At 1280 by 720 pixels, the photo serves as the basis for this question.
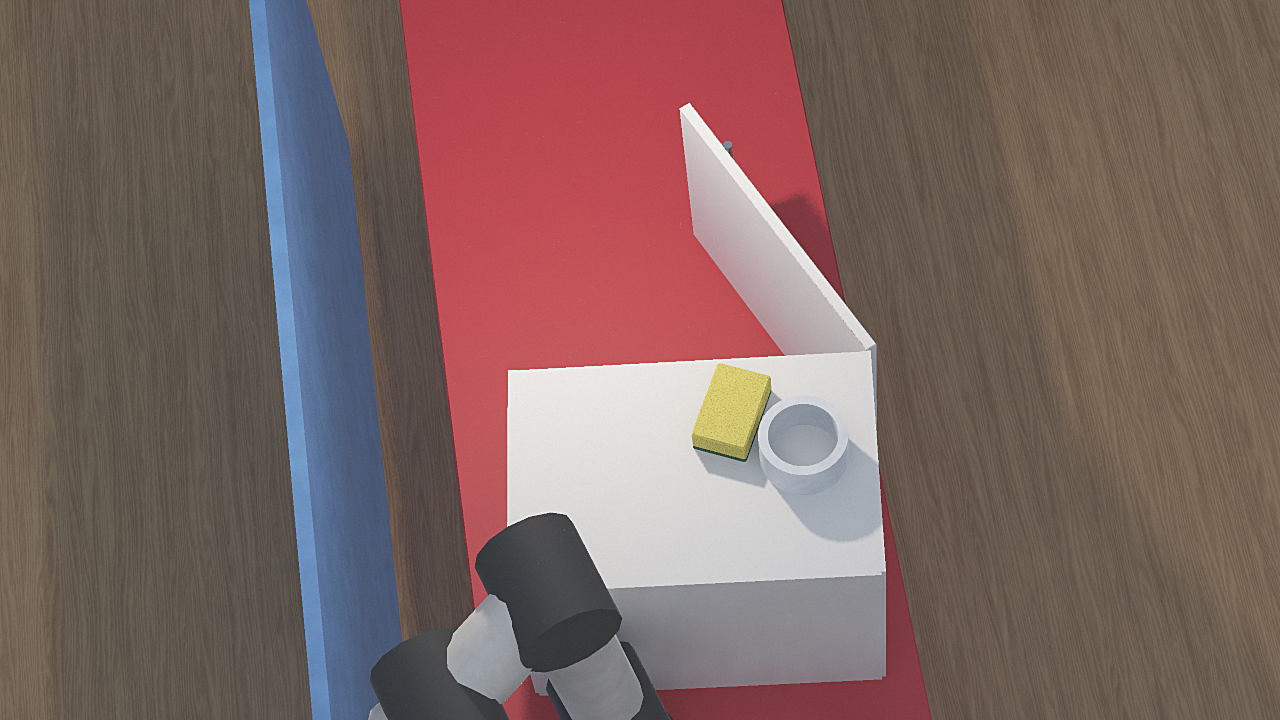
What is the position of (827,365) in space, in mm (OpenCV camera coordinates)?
(208, 6, 3105)

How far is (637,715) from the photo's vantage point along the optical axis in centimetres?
301.1

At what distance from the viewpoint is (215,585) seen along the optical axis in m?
4.11

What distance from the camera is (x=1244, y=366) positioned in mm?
4159

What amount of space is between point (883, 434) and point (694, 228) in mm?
751

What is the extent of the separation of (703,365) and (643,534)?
21.7cm

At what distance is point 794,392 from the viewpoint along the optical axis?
3092mm

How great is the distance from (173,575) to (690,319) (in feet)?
3.46

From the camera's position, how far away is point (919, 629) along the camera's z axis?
13.094ft

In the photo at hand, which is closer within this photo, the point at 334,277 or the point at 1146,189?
the point at 334,277

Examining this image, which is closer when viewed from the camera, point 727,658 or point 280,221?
point 727,658

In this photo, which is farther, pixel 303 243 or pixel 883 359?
pixel 883 359

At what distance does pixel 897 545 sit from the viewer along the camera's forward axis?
405.8 centimetres

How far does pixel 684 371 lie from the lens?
3115mm

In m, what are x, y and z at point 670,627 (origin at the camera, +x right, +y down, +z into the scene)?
(0.034, 0.294, 3.083)

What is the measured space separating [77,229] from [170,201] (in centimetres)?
15.2

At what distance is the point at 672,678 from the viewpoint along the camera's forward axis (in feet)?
10.52
